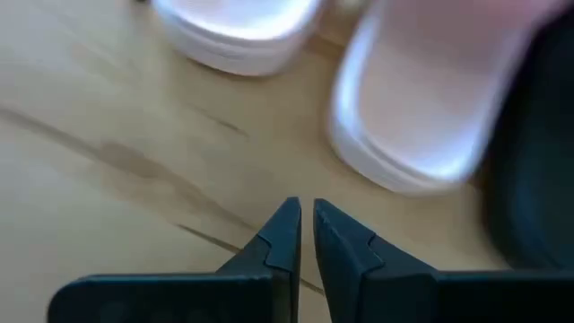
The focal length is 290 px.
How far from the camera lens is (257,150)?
0.485 ft

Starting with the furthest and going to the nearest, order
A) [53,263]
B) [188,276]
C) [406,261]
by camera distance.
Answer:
[53,263] > [406,261] > [188,276]

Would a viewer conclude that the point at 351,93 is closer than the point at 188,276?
No

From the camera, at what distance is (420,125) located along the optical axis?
14.0 centimetres

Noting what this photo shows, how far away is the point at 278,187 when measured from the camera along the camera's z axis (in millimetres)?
145

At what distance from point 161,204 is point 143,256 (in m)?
0.024

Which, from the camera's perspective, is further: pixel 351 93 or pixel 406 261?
pixel 351 93

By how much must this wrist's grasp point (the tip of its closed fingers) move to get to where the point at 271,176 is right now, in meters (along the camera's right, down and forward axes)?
(-0.018, -0.011, 0.037)

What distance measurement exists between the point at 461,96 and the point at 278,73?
0.095 meters

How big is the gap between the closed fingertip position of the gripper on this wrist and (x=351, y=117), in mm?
47

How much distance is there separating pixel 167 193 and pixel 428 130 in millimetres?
128

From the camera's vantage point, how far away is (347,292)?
6.8 cm

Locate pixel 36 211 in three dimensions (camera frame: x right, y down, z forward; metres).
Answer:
(-0.111, 0.022, 0.129)

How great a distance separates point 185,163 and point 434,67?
0.136 meters

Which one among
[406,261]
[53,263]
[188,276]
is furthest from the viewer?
[53,263]

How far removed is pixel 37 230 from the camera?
12.8 centimetres

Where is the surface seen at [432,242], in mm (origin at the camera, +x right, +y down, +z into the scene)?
(76, 41, 149)

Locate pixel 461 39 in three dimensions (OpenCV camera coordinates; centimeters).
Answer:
(9.5, -6.6, 15.6)

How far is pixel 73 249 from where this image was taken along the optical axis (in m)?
0.128

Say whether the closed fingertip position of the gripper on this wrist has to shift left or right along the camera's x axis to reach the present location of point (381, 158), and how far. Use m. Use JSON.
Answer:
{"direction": "right", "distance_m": 0.031}

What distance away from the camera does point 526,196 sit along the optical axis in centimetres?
14.7

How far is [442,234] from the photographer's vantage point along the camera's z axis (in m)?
0.151

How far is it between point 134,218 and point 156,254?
1.9cm

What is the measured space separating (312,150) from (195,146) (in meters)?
0.059

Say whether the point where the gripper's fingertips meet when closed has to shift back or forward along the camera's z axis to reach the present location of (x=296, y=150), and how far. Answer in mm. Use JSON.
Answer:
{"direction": "forward", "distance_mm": 41}

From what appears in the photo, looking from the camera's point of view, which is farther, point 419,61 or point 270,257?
point 419,61

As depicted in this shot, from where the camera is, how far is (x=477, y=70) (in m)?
0.152
